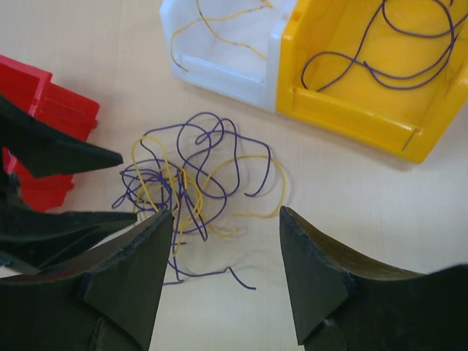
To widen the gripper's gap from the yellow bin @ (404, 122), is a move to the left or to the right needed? left
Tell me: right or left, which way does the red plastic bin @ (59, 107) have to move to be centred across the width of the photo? right
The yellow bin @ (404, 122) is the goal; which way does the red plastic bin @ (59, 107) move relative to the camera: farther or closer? closer
